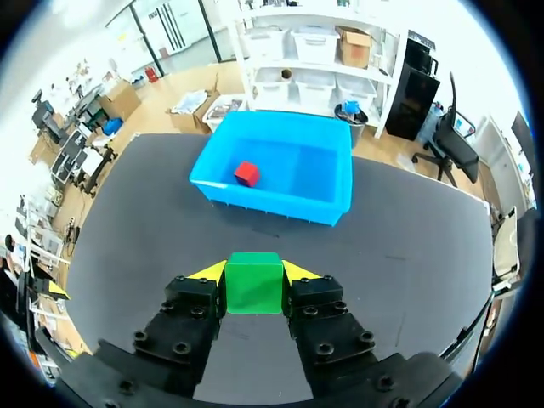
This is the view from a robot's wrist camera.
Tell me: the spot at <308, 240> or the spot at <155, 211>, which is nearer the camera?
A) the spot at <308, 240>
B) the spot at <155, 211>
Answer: A
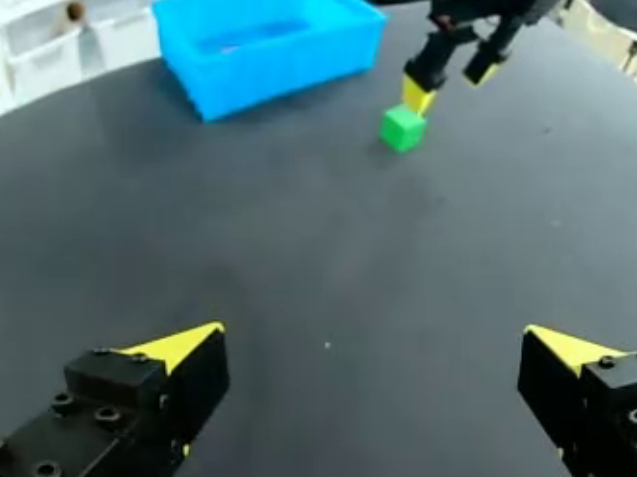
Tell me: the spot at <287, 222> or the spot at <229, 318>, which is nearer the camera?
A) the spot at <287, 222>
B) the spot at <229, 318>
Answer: B
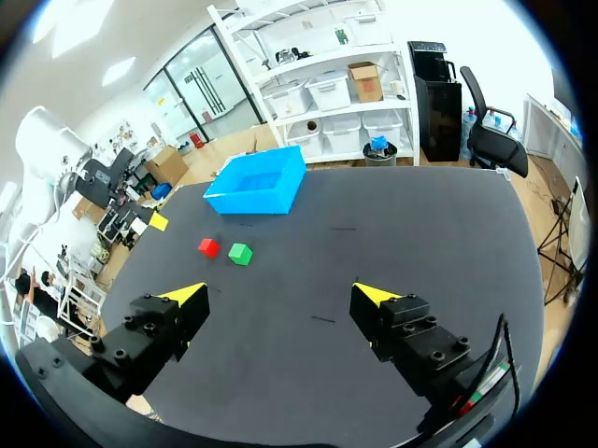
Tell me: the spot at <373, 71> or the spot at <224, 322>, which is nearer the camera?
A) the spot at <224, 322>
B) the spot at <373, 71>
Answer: A
